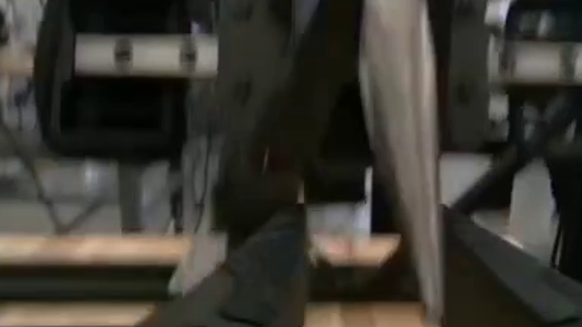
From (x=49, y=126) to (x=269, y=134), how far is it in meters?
0.07

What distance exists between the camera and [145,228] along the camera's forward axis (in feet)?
7.05

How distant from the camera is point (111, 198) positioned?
2.21 meters

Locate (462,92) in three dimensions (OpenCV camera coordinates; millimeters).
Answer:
(50, -21, 140)

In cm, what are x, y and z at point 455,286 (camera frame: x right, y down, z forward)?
(3.0, 2.3, 8.9)

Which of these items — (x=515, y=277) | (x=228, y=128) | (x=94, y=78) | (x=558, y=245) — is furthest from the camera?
(x=558, y=245)

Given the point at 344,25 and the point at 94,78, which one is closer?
the point at 344,25

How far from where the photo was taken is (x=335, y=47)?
0.10 meters

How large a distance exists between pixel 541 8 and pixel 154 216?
2236 mm

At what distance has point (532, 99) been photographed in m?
0.17

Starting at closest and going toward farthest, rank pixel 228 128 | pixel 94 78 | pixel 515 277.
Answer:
pixel 515 277
pixel 228 128
pixel 94 78

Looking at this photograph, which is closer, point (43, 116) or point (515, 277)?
point (515, 277)

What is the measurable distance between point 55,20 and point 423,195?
0.412ft

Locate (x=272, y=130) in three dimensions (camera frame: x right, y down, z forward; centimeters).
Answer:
(-0.5, -0.9, 13.2)

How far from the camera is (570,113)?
0.561 feet

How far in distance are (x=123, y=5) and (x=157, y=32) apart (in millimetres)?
15

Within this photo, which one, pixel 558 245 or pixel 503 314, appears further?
pixel 558 245

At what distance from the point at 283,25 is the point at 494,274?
0.311 feet

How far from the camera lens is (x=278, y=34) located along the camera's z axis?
0.463 feet

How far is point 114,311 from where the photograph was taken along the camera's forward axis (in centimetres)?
52.3

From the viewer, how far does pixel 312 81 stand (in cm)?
11.4

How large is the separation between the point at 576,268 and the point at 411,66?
0.52m

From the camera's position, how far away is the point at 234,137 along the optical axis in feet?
0.46
